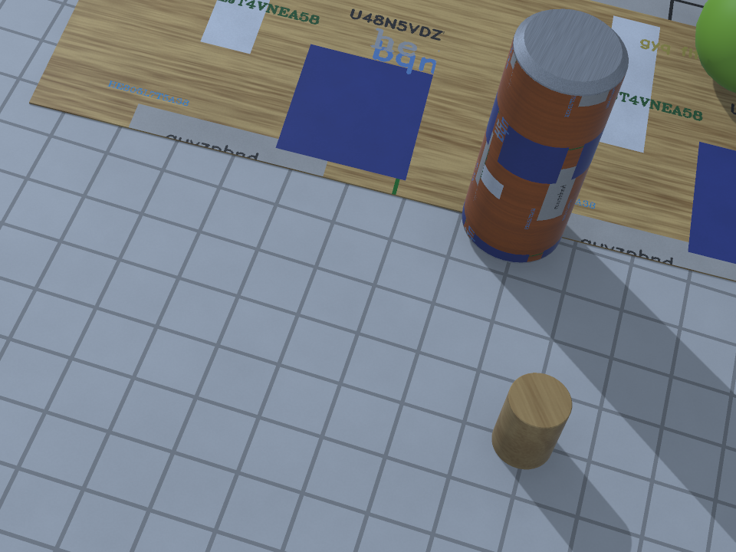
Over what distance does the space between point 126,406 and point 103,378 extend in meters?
0.019

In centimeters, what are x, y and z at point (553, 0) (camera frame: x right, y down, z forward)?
(10.9, -16.3, 88.1)

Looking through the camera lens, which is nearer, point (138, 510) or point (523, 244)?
point (138, 510)

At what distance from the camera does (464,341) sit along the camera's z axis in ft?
2.395

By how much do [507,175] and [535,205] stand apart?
0.071 ft

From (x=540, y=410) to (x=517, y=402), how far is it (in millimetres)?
10

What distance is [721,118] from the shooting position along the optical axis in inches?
33.15

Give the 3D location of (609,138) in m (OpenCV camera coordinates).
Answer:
(0.133, -0.076, 0.821)

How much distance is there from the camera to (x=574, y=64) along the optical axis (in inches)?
25.99

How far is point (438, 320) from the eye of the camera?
73.5cm

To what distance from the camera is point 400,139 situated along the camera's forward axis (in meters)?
0.800

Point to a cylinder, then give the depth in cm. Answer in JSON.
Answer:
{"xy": [531, 420], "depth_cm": 66.3}

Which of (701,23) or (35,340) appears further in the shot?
(701,23)

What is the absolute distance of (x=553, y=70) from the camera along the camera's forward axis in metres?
0.656

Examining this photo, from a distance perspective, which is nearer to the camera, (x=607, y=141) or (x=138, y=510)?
(x=138, y=510)

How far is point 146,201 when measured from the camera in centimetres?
75.4

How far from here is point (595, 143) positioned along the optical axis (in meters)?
0.696
